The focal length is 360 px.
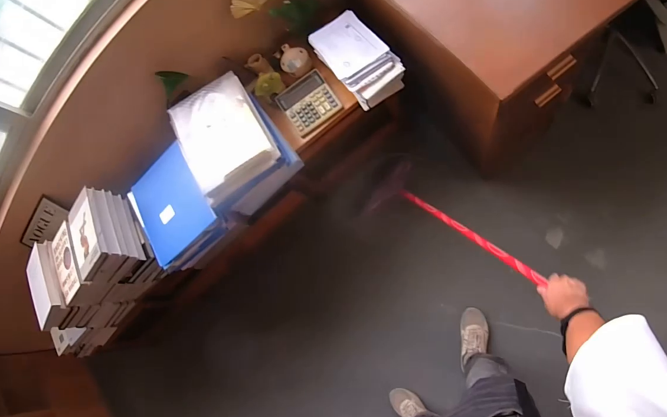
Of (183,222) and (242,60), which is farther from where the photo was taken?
(242,60)

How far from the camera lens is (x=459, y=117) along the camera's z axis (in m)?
1.012

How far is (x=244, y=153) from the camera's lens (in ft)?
3.016

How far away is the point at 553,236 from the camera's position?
49.85 inches

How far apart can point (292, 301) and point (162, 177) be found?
1285 millimetres

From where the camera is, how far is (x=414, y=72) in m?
0.985

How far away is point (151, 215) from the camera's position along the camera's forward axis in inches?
40.18

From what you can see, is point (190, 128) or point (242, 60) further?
point (242, 60)

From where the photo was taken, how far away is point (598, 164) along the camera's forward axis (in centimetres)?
118.4

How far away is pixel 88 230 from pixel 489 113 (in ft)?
3.789

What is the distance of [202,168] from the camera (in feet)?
3.036

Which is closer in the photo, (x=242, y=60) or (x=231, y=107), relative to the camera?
(x=231, y=107)

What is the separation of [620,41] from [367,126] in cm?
121.0

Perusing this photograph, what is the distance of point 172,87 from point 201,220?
1.513 feet

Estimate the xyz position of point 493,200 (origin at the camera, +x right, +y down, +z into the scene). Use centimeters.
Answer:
(64.3, -3.4, 135.5)

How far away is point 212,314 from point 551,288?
193.7 centimetres

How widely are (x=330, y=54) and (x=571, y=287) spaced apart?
86.2cm

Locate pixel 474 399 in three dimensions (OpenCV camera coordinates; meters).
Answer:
(0.272, 0.379, 0.604)

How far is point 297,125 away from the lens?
1.093m

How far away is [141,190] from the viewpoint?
1.040m

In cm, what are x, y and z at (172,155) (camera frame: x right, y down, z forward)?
(-49.9, -16.3, 102.8)
